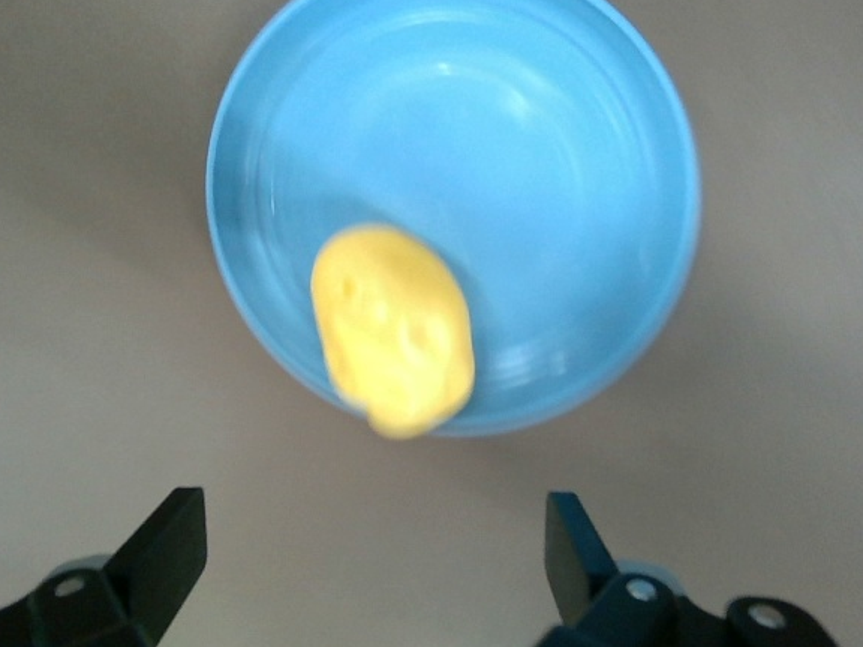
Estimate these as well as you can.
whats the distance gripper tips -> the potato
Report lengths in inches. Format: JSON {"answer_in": 3.1}
